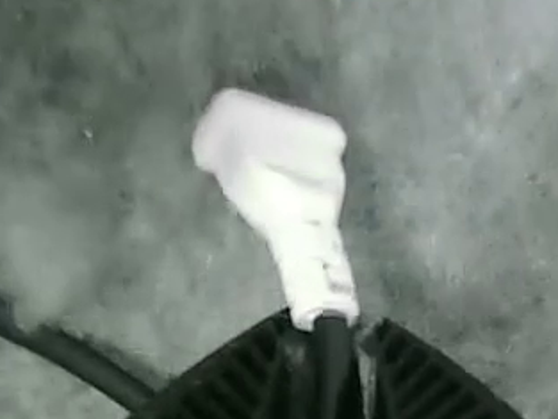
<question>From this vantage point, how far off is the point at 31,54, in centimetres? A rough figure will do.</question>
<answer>14 cm</answer>
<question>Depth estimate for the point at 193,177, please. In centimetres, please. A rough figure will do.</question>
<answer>15 cm</answer>
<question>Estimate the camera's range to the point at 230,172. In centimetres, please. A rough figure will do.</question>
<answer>13 cm</answer>
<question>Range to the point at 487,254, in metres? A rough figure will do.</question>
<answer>0.16 m</answer>
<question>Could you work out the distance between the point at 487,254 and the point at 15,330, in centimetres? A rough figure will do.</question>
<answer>9 cm</answer>
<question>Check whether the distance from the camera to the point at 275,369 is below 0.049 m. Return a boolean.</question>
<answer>false</answer>
